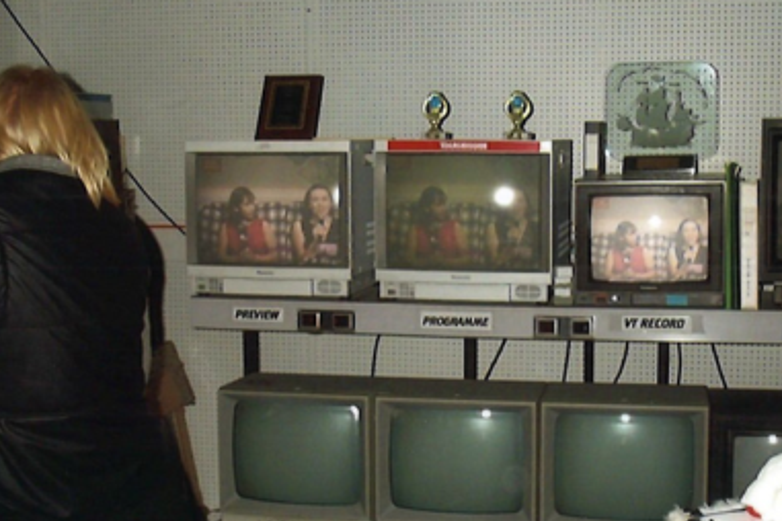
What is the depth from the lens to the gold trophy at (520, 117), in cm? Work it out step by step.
Edges: (519, 89), (519, 140)
True size across the view ≈ 16.9 cm
Size in pixels = 140 - 89 = 51 px
Focal length ≈ 1180 px
Distance from the camera = focal length * true size / size in pixels = 1180 * 16.9 / 51 = 391.0 cm
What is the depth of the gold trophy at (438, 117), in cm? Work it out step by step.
Edges: (436, 91), (437, 139)
True size across the view ≈ 16.4 cm
Size in pixels = sqrt((437 - 436)^2 + (139 - 91)^2) = 48 px
Distance from the camera = focal length * true size / size in pixels = 1180 * 16.4 / 48 = 403.2 cm
